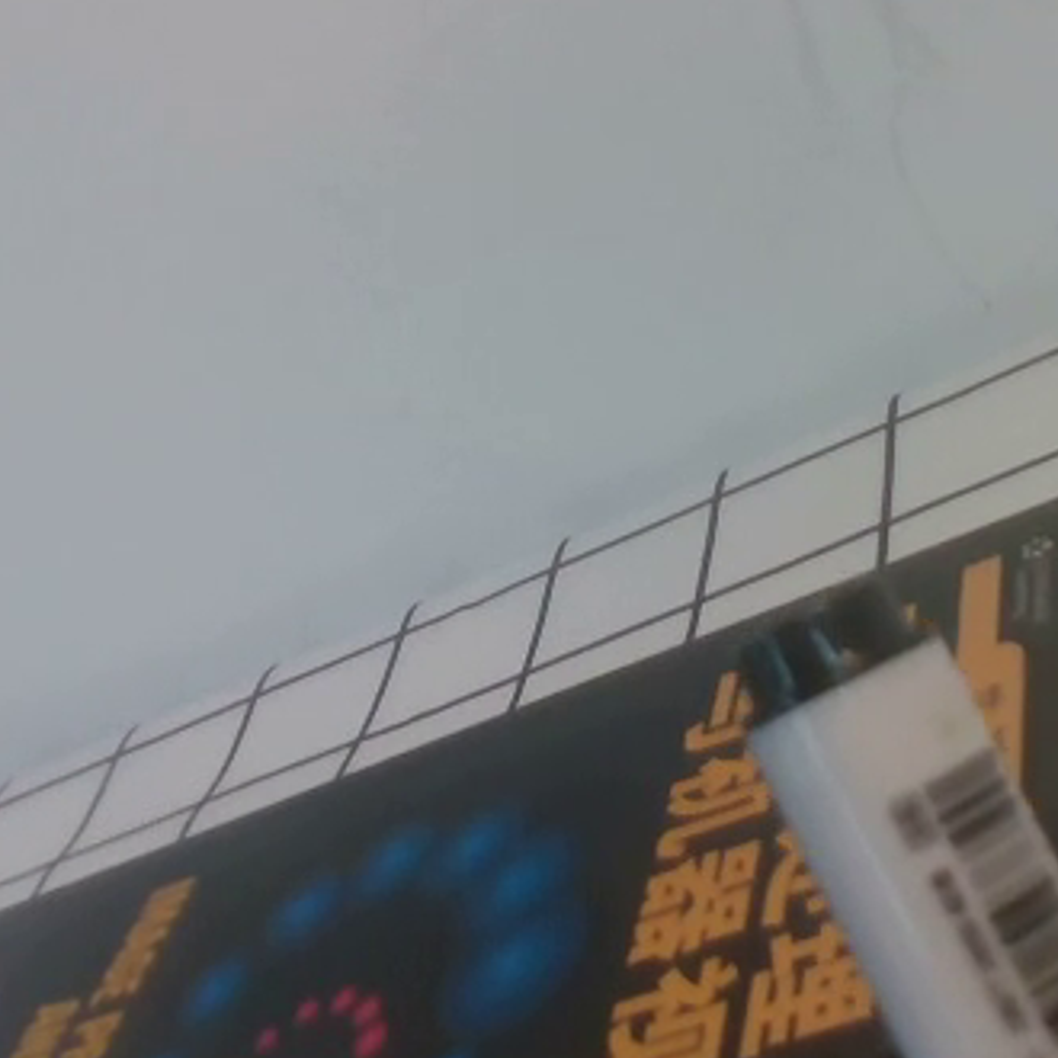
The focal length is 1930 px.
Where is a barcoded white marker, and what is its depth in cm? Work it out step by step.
Pixel: (1011, 1021)
Opposite edges: (858, 953), (1053, 856)
Apparent size = sqrt((1053 - 858)^2 + (953 - 856)^2) = 218 px
Real size: about 1.5 cm
Depth = focal length * real size / apparent size = 1930 * 1.5 / 218 = 13.3 cm
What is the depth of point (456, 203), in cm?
46.5
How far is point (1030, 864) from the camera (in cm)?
13.3
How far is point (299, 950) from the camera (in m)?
0.35
